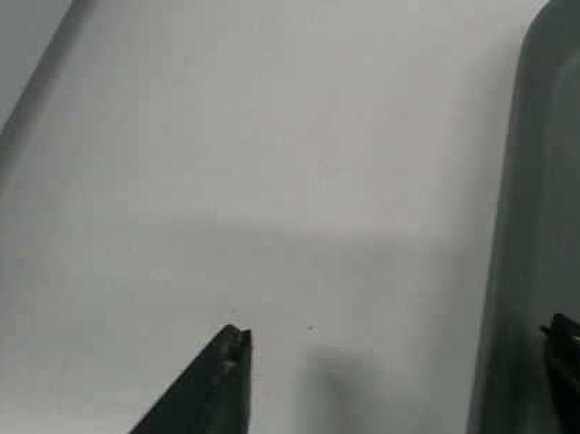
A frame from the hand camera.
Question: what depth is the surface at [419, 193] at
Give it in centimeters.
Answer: 13.5

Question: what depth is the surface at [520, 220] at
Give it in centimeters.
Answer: 11.4

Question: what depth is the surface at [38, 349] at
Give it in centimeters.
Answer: 14.5

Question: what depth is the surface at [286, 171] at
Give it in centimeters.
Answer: 14.9

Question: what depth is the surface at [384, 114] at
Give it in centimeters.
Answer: 15.1

